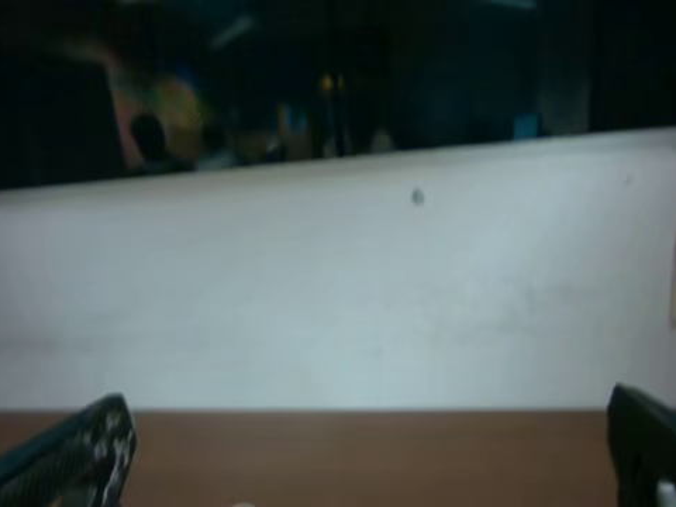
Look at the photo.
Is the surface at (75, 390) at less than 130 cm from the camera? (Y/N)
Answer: Y.
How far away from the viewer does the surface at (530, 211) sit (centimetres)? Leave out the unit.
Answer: 61.4
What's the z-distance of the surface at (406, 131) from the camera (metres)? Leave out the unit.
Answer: 0.604
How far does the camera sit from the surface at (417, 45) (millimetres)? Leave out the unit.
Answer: 576
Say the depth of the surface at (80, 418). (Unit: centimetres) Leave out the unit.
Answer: 8.0
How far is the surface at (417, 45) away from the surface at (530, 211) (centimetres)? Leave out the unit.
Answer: 26.6
